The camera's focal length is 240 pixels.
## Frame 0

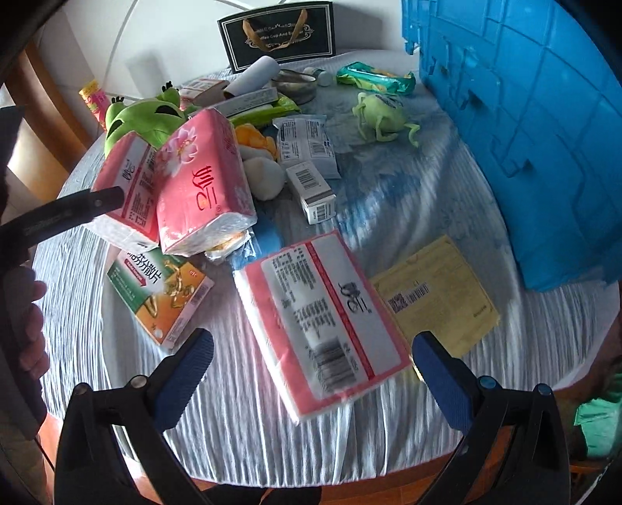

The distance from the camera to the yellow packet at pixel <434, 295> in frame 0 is 18.4 centimetres.
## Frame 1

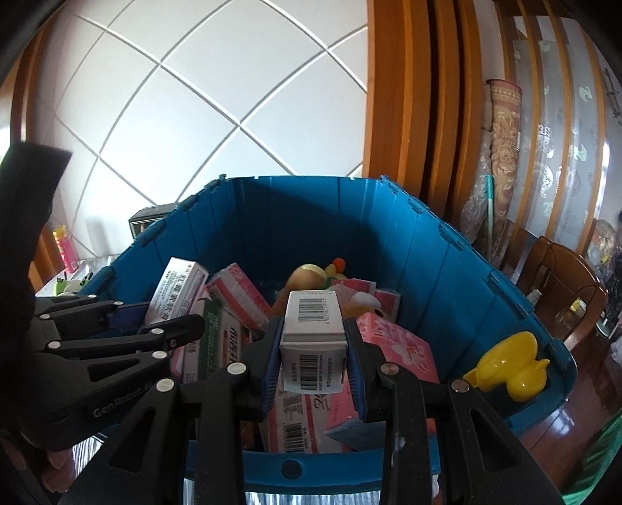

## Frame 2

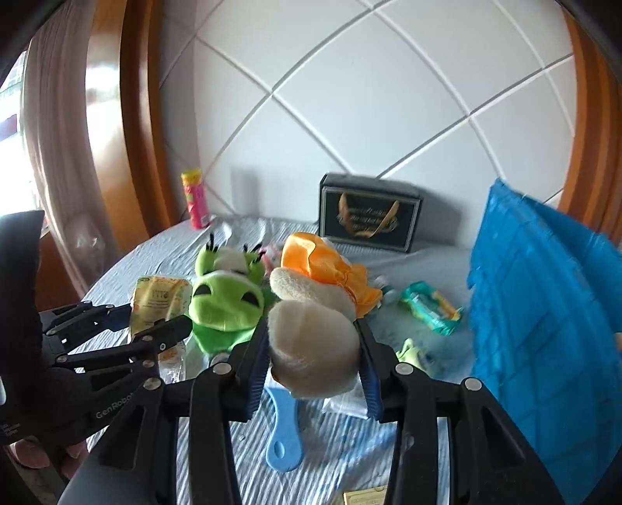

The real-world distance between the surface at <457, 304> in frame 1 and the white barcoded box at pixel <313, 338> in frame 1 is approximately 20.9 centimetres.
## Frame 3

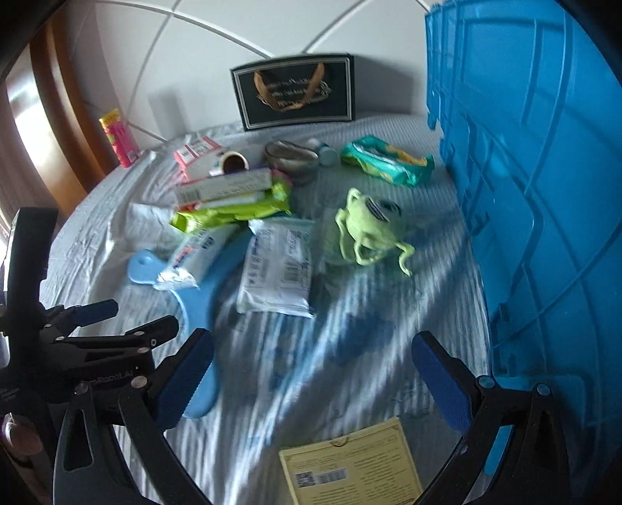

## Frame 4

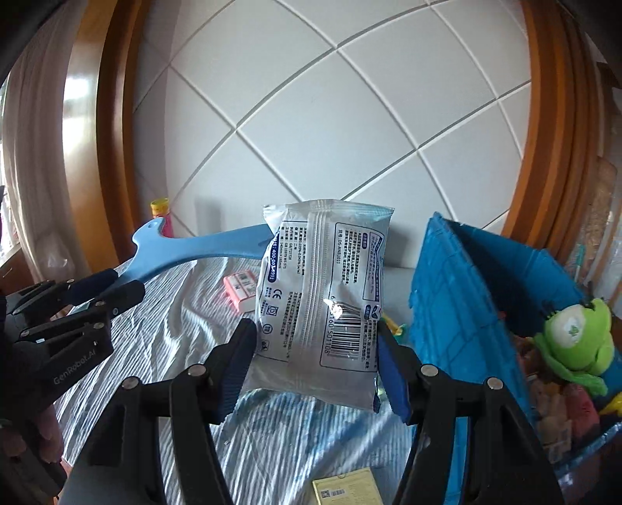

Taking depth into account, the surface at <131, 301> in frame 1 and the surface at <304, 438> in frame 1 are 21.1 centimetres apart.
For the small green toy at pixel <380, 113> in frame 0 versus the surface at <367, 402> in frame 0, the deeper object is the small green toy at pixel <380, 113> in frame 0.
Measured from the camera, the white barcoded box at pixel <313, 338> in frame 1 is 10.1 centimetres away.
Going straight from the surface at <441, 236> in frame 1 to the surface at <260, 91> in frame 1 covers 71.9 centimetres.
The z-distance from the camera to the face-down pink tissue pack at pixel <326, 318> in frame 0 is 14.5 centimetres.
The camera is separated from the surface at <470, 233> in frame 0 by 21.5 centimetres.
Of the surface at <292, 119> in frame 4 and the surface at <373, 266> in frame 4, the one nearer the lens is the surface at <373, 266> in frame 4.
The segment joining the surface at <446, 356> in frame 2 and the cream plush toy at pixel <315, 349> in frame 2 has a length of 41.5 centimetres.
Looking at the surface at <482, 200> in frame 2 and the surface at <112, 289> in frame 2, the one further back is the surface at <482, 200> in frame 2.
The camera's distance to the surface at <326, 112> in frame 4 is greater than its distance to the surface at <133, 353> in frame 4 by 20.4 centimetres.
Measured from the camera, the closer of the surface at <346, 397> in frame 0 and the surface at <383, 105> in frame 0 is the surface at <346, 397> in frame 0.
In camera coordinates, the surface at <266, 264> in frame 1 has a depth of 63.2 centimetres.
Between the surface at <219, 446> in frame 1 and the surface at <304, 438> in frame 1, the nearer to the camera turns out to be the surface at <219, 446> in frame 1.
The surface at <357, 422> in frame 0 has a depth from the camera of 15.8 centimetres.
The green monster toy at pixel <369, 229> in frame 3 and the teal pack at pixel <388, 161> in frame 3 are 13.7 centimetres apart.
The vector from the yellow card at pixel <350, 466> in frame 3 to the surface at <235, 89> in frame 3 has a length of 65.8 centimetres.
